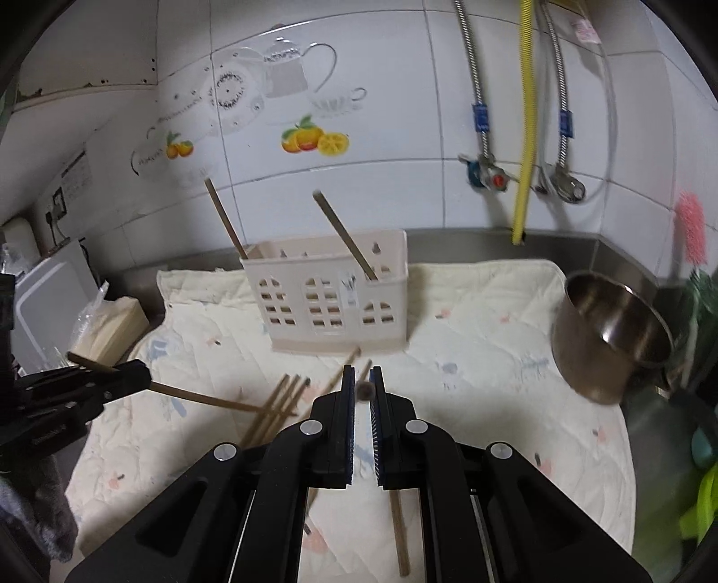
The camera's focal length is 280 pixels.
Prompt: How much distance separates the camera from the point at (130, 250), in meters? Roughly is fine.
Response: about 0.47 m

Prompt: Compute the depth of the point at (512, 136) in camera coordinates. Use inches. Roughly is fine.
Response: about 12 in

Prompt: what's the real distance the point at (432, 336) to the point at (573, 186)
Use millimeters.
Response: about 299 mm

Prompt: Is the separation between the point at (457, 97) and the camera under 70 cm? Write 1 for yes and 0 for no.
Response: 1

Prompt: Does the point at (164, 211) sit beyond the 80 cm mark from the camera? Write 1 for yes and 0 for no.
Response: 0

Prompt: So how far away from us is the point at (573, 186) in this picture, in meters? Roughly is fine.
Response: about 0.26 m

